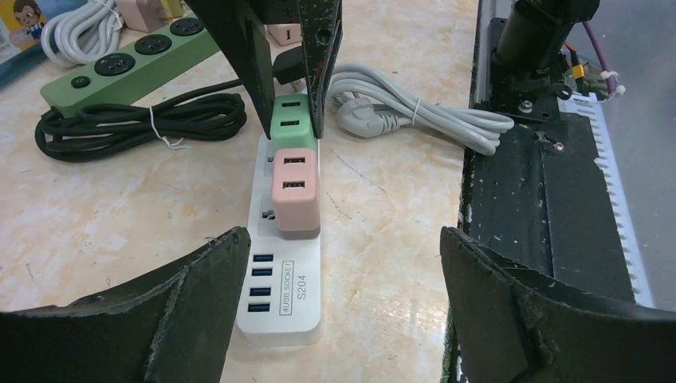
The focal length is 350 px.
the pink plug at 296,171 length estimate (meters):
0.050
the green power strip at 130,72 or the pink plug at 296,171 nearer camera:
pink plug
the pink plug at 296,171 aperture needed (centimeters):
2.6
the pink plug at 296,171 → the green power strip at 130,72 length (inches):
9.7
